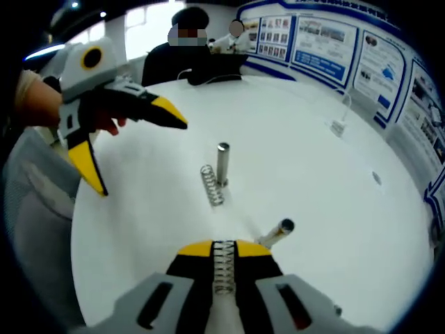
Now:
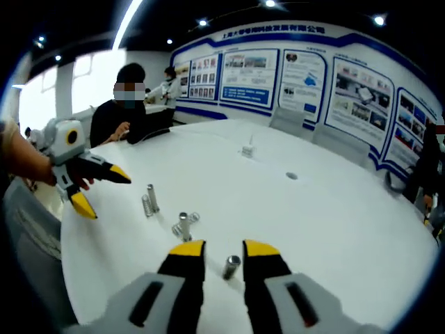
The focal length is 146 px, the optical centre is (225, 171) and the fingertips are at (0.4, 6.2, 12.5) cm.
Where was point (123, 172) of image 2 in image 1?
[175, 110]
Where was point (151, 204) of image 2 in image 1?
[218, 175]
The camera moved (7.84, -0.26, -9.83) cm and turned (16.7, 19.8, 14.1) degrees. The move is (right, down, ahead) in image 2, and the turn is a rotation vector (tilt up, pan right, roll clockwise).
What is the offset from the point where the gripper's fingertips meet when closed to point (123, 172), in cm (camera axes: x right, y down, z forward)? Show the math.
In image 1: (175, 110)
Lens distortion: too large to triangulate
Depth by eye: about 21.3 cm
Right of the camera: about -18.0 cm
Down from the camera: about 0.3 cm
Offset = (right, down, depth) - fingertips = (-18.0, 0.3, 21.3) - (0.4, 6.2, 12.5) = (-18.4, -5.9, 8.8) cm
If I closed now, would that point be between the fingertips? no
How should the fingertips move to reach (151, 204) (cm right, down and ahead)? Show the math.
In image 1: (218, 175)
Lens distortion: too large to triangulate
Depth by eye: about 24.0 cm
Right of the camera: about -13.5 cm
Down from the camera: about 6.0 cm
Offset = (right, down, depth) - fingertips = (-13.5, 6.0, 24.0) - (0.4, 6.2, 12.5) = (-13.9, -0.2, 11.5) cm
If I closed now, would that point be between the fingertips? no
